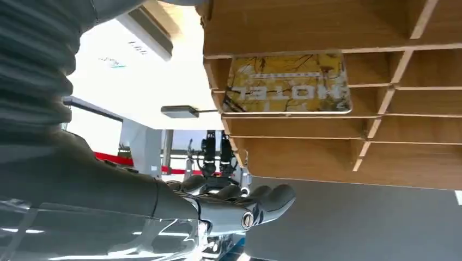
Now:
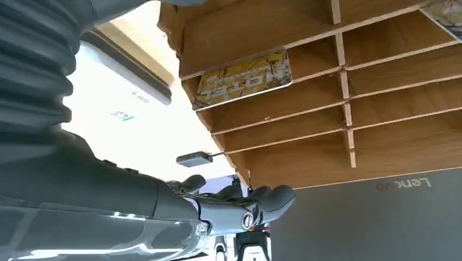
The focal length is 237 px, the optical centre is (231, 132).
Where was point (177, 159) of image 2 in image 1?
[163, 108]
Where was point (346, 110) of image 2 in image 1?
[374, 124]
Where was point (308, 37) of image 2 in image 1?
[373, 47]
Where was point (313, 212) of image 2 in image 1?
[294, 191]
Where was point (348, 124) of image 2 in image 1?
[370, 136]
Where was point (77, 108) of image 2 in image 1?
hidden
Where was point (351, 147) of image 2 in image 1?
[362, 155]
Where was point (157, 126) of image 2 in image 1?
[147, 75]
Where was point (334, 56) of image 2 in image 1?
[386, 68]
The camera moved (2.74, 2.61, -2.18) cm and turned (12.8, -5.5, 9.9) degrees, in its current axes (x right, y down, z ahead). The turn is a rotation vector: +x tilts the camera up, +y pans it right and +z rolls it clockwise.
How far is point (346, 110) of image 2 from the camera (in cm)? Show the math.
In image 1: (374, 124)
Lens distortion: small
Without the rotation = (374, 124) rotated by (-12.8, 5.5, -9.9) degrees = (409, 150)
Parallax in x = 409 - 346 = 63 px
Pixels from centre = 409 - 231 = 178 px
Depth = (focal length × move right - pixels from centre × move ahead) / parallax = (237 × 2.74 - 178 × (-2.18)) / 63 = (649.38 - (-388.04)) / 63 = 1037.42 / 63 = 16.5 cm
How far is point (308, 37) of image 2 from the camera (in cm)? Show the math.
In image 1: (373, 47)
Lens distortion: small
Without the rotation = (373, 47) rotated by (-12.8, 5.5, -9.9) degrees = (383, 75)
Parallax in x = 383 - 308 = 75 px
Pixels from centre = 383 - 231 = 152 px
Depth = (focal length × move right - pixels from centre × move ahead) / parallax = (237 × 2.74 - 152 × (-2.18)) / 75 = (649.38 - (-331.36)) / 75 = 980.74 / 75 = 13.1 cm
